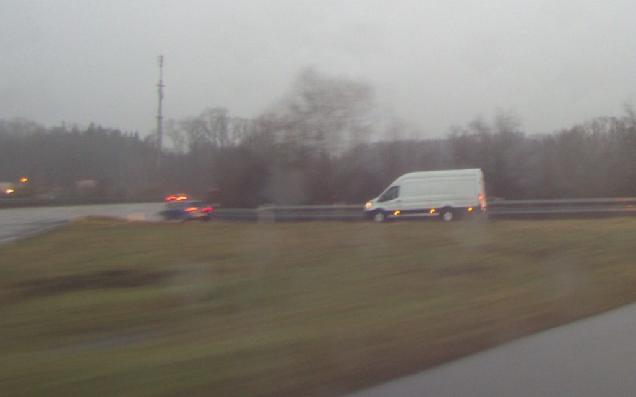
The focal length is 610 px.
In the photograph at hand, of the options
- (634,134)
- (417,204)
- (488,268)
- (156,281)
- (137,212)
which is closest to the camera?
(488,268)

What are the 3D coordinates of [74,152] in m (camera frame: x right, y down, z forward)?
(-14.20, -2.68, 38.28)

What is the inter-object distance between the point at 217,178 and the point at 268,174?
13.1ft

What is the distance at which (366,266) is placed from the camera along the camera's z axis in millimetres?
10379

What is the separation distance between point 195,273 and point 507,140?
35.2 metres

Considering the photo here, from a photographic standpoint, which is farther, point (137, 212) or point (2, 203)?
point (2, 203)

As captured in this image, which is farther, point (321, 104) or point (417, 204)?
point (321, 104)

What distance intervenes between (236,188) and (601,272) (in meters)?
46.2

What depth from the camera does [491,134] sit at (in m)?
43.6

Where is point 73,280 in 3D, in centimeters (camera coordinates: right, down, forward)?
(-414, 134, 1129)

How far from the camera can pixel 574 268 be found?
10543 mm

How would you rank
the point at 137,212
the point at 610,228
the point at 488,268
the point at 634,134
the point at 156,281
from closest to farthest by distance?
the point at 488,268 < the point at 156,281 < the point at 610,228 < the point at 137,212 < the point at 634,134

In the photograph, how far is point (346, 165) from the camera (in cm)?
4494

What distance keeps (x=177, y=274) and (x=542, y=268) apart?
6.61 meters

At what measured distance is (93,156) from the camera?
38.6 metres

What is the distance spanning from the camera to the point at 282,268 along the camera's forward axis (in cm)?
1127

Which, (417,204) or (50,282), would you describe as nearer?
(50,282)

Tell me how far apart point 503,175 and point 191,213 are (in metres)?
21.2

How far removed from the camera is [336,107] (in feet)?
140

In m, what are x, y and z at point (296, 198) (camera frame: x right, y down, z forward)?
(-1.47, -0.06, 46.36)

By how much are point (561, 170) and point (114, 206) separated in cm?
2834

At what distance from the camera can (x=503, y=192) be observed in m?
38.4

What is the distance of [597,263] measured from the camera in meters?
11.1
